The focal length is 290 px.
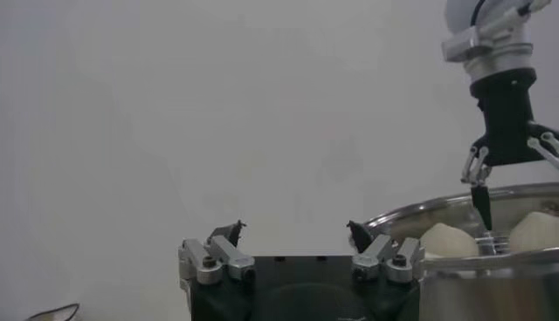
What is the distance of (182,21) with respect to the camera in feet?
2.12

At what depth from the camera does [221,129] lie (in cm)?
64.5

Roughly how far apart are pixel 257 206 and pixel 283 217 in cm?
6.4

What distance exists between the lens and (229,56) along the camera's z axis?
2.130 feet

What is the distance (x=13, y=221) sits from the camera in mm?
623

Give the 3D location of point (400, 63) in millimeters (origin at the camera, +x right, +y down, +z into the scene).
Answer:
(276, -227, 660)

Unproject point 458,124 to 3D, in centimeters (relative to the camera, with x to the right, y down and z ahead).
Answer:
(40.8, -8.6, 65.6)

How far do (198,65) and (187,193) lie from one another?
0.943 feet

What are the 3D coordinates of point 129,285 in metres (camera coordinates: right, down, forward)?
(-0.335, 0.275, 0.631)

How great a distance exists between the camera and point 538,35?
671 mm

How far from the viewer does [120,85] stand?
63.9 cm

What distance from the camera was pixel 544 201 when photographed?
14.67 inches

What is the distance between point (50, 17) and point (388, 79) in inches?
30.44

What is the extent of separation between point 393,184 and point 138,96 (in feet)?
1.99

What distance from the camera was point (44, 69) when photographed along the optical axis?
0.63 m

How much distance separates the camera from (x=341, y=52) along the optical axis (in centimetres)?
65.8

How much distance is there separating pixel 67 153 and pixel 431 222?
74.2 centimetres

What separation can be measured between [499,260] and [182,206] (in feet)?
1.87
